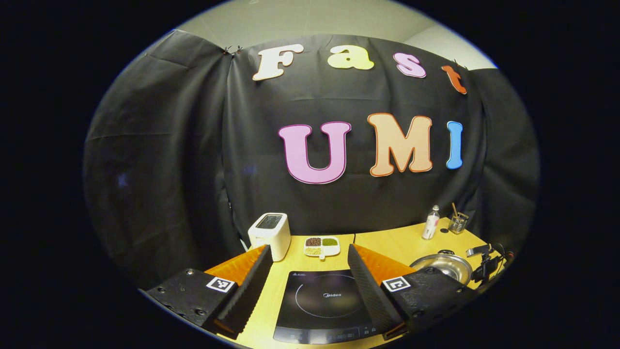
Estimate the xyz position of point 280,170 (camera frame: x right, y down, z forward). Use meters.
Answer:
(-0.136, -0.030, 0.695)

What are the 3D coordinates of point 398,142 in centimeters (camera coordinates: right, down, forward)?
(38.7, -17.1, 58.5)

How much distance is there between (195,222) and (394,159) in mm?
940

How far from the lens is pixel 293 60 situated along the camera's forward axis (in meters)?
0.59

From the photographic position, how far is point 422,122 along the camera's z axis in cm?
55.2

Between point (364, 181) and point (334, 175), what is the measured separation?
0.445 feet

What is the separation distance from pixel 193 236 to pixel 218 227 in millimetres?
177

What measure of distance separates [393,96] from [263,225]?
0.86 meters

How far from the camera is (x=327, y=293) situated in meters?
0.32

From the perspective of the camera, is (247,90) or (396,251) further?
(247,90)

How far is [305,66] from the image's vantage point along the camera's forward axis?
0.59m

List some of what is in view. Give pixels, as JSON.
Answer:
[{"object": "cooktop", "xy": [325, 305]}]

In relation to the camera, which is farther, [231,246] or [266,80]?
[231,246]

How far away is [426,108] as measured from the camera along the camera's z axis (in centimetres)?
53.2

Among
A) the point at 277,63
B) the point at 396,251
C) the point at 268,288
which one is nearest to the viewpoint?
the point at 268,288

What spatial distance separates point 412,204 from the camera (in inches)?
25.90

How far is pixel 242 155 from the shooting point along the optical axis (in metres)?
0.70

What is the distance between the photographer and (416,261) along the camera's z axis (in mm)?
408
